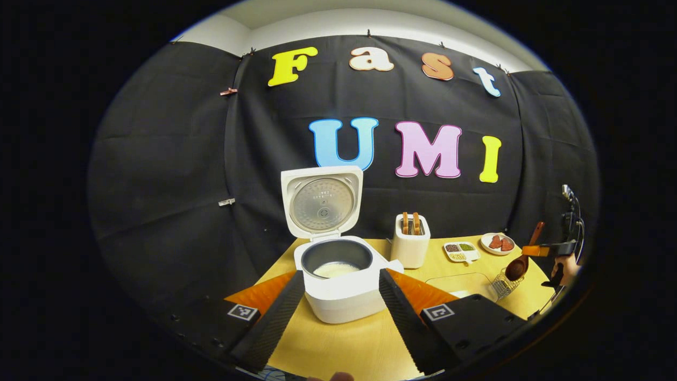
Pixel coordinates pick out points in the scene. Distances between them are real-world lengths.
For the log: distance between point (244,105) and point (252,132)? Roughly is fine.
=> 212 millimeters
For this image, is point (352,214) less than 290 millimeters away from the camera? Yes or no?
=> no
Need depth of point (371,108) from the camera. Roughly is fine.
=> 719 millimeters
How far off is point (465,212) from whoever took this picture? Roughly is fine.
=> 768 millimeters
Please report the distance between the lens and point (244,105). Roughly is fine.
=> 769 millimeters
